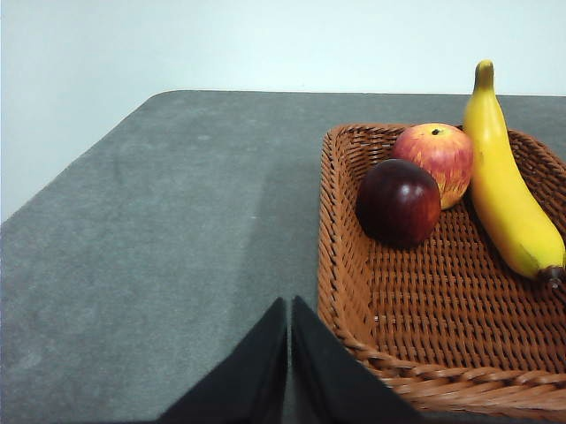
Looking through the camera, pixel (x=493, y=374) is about 16.6 cm away.
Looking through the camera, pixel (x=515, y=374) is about 16.7 cm away.
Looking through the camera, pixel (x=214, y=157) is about 47.4 cm away.
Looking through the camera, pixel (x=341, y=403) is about 7.0 cm away.
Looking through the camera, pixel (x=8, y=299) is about 28.1 cm away.
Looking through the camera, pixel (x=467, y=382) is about 16.7 cm away.
